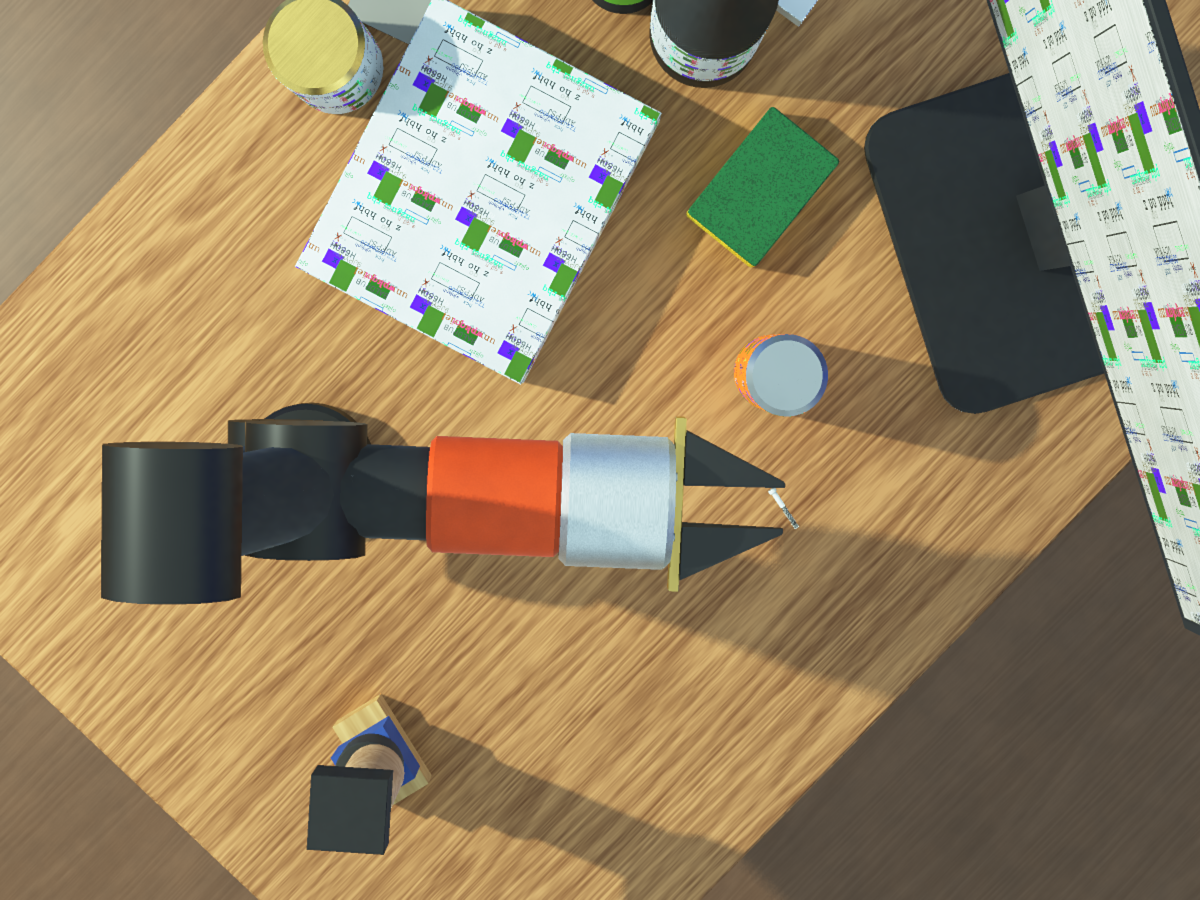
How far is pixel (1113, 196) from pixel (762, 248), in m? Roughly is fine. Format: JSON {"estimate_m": 0.3}
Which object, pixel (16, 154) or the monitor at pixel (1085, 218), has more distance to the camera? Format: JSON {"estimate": "pixel (16, 154)"}
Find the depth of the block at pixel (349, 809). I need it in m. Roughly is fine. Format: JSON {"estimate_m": 1.3}
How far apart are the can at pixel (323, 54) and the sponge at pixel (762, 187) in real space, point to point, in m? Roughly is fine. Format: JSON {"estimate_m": 0.3}
